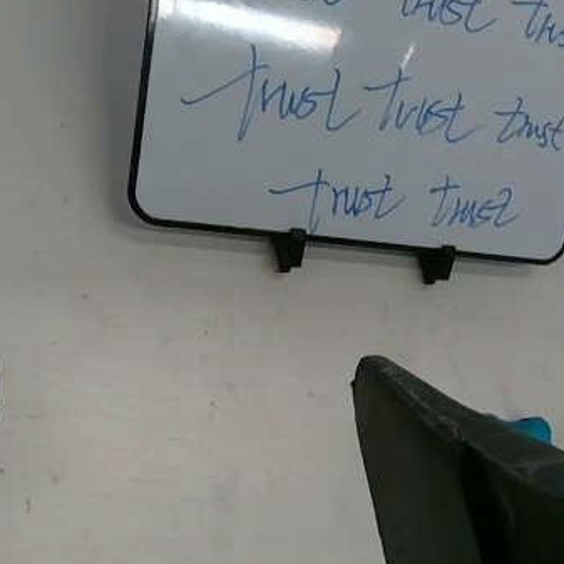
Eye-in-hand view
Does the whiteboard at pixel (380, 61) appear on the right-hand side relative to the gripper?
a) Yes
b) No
a

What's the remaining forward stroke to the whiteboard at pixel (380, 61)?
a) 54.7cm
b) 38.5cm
b

